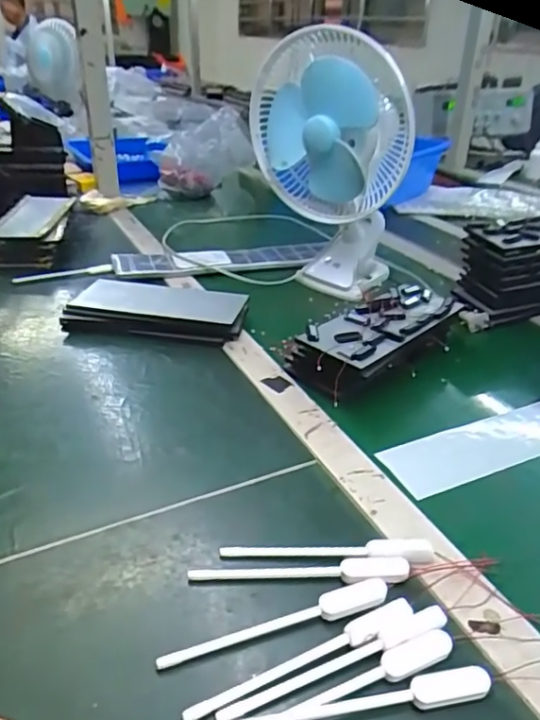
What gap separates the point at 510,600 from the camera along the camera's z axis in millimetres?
365

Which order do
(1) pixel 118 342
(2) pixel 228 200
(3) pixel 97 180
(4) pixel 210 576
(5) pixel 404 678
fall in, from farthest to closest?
(2) pixel 228 200
(3) pixel 97 180
(1) pixel 118 342
(4) pixel 210 576
(5) pixel 404 678

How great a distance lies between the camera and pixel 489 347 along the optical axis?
69.4 centimetres

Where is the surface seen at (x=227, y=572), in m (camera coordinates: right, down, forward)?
(-0.028, 0.142, 0.381)

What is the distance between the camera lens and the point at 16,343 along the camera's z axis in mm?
634

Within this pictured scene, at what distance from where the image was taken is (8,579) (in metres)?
0.37

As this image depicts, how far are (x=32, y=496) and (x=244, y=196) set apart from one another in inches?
40.95

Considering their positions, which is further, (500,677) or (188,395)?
(188,395)

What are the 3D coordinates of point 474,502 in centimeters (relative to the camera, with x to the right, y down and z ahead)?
(16.1, 11.2, 44.6)

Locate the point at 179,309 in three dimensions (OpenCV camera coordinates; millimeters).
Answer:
(-103, -58, 648)

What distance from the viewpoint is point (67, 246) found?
82.3cm

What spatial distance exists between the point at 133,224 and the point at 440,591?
827 millimetres

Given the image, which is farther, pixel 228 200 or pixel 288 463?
pixel 228 200

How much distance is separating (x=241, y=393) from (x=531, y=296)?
1.284ft

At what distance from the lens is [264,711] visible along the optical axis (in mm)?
299

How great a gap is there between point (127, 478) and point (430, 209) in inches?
33.79

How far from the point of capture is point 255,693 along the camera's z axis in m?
0.31

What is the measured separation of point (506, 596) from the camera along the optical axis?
1.204 ft

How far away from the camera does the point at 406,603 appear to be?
34.9cm

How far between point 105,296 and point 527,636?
54.0 cm

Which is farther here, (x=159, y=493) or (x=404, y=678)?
(x=159, y=493)

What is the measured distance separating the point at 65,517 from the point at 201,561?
0.361 feet

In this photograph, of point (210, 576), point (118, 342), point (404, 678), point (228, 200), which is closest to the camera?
point (404, 678)
